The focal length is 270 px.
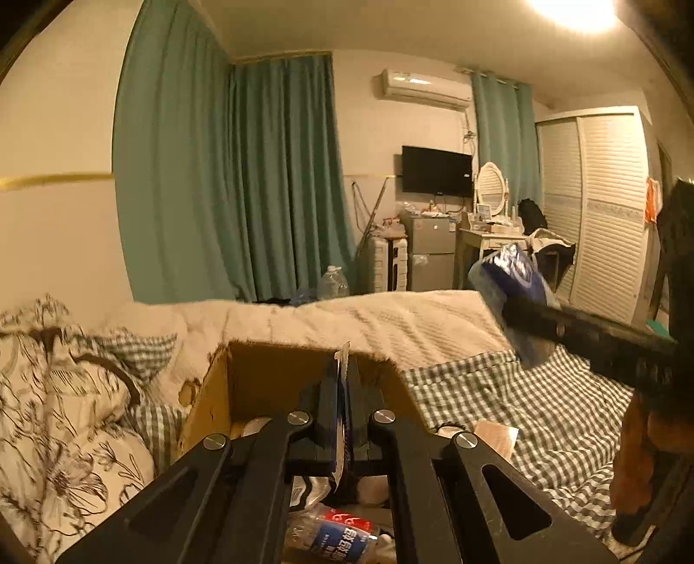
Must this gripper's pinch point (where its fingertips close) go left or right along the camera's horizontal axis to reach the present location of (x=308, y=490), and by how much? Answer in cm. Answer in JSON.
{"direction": "left", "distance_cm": 2.6}

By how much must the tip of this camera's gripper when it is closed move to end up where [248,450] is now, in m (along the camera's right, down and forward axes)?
(-0.026, 0.010, -0.064)

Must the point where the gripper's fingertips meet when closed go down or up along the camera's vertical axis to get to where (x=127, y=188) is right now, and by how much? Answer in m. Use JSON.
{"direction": "up", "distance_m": 0.430}

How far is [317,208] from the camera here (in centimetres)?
223.7

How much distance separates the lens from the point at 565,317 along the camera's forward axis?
9.3cm

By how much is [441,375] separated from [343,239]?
1.959m

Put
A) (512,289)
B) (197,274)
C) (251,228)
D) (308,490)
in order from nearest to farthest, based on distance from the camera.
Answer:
(512,289), (308,490), (197,274), (251,228)

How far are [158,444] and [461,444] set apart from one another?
1.132 ft

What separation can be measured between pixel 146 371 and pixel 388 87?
2.488 m

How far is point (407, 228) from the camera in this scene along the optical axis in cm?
204.9

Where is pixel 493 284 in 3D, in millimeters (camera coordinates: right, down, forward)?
(87, -7, 129)

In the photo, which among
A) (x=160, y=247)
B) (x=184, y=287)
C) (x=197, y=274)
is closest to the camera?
(x=160, y=247)

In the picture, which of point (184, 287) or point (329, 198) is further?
point (329, 198)

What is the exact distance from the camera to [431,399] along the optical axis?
1.395ft

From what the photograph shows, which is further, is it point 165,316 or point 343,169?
point 343,169

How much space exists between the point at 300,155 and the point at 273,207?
20.40 inches

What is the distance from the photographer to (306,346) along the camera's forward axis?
1.067 ft

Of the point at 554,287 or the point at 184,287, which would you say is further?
the point at 554,287

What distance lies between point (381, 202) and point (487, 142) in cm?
131.7

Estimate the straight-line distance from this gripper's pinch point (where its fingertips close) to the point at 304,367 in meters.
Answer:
0.213

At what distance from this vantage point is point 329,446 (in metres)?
0.071

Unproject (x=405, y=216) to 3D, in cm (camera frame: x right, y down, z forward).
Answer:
(57.6, -67.2, 210.0)

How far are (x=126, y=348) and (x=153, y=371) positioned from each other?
0.260 feet

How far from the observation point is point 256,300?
7.976ft

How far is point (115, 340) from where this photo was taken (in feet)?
1.189

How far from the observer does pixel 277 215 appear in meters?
2.235

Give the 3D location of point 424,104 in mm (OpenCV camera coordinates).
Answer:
(828, -1796, 1910)
